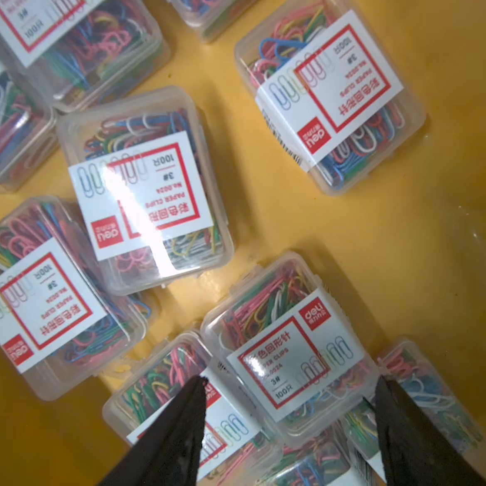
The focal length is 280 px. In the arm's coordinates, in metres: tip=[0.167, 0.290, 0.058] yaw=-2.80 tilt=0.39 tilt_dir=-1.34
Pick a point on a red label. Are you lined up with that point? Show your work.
Red label: at (314, 311)
Where the gripper would land: (284, 355)
Error right in the picture ≈ 0.013 m
Error up in the picture ≈ 0.018 m
Picture right, in the arm's axes = (cos(yaw), sin(yaw)) = (cos(-2.80), sin(-2.80)) = (-0.942, -0.335)
Picture up, in the arm's axes = (-sin(yaw), cos(yaw)) = (0.335, -0.942)
Move = error right × picture right + error up × picture up = 0.013 × (-0.942, -0.335) + 0.018 × (0.335, -0.942) = (-0.006, -0.021) m
Target = tip + move = (0.167, 0.290) + (-0.006, -0.021) = (0.161, 0.269) m
Length of the move = √((-0.006)² + (-0.021)²) = 0.022 m
Lined up (within 0.02 m)? 0.022 ≥ 0.02, so no
